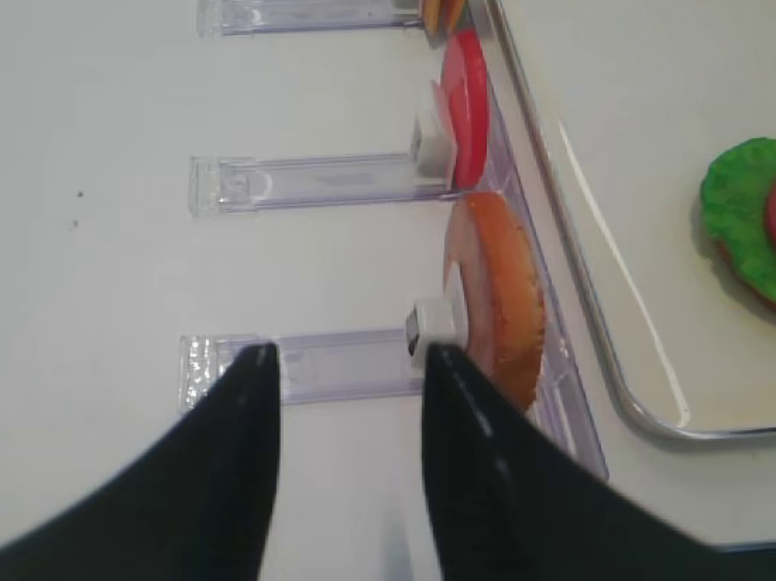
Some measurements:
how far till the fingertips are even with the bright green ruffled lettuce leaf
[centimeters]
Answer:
24.0
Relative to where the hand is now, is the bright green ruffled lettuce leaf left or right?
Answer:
right
